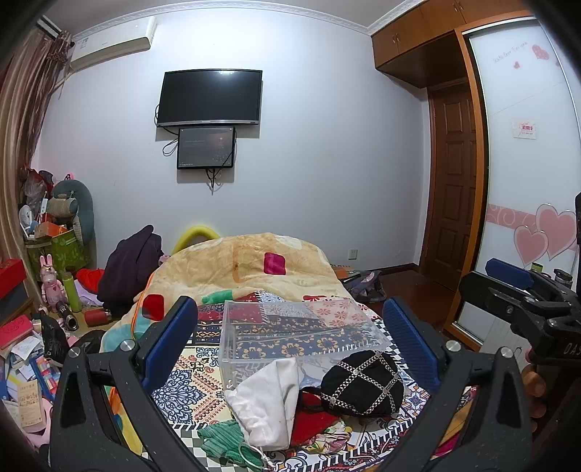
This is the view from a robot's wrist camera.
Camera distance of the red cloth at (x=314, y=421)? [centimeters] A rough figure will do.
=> Approximately 20cm.
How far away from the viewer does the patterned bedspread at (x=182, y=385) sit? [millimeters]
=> Approximately 250mm.
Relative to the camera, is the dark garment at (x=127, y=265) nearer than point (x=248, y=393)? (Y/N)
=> N.
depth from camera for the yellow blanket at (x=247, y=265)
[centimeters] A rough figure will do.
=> Approximately 79cm.
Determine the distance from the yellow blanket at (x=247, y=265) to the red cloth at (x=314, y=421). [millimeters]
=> Approximately 628mm.
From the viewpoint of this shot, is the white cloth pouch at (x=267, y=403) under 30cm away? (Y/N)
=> Y.
